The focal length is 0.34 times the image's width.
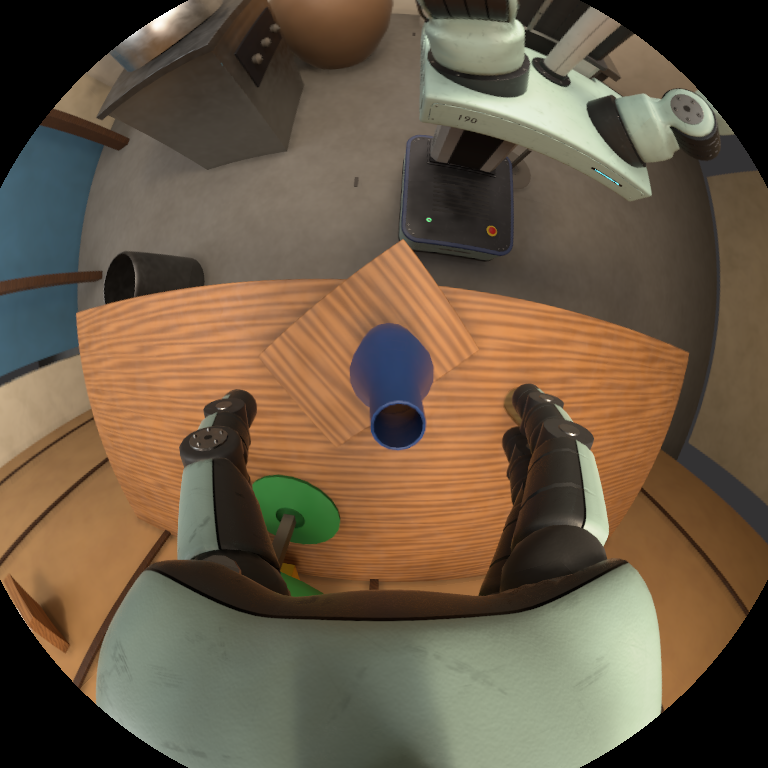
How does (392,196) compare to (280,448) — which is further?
(392,196)

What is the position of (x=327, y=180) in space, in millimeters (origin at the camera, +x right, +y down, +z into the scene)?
(-289, -1040, 1021)

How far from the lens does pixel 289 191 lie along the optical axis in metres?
1.032

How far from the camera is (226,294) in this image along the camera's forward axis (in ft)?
1.409

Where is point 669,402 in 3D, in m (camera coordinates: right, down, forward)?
(1.015, 0.066, 0.516)

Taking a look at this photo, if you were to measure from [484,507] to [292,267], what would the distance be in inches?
51.20

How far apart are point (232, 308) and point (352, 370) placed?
13.63 inches

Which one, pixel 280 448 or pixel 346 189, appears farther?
pixel 346 189

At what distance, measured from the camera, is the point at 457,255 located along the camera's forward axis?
1.074 metres

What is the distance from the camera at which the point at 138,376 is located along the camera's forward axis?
0.479 metres

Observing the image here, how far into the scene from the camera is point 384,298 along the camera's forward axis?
423 millimetres

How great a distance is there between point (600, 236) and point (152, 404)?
2320mm

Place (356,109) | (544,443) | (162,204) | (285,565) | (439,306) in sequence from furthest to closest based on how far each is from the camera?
(162,204) > (356,109) > (285,565) > (439,306) > (544,443)

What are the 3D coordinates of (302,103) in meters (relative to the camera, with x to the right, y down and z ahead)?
(-0.479, -1.648, 0.822)

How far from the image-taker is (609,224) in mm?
1024

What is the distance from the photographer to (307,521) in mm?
581

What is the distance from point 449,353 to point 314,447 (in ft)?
1.107

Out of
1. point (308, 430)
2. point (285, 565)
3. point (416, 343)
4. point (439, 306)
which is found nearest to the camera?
point (416, 343)

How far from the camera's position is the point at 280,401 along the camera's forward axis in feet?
1.640

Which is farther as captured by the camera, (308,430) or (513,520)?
(308,430)

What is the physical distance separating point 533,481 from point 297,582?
414 mm

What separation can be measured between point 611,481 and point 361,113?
6.759 ft

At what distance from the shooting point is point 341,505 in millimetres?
586
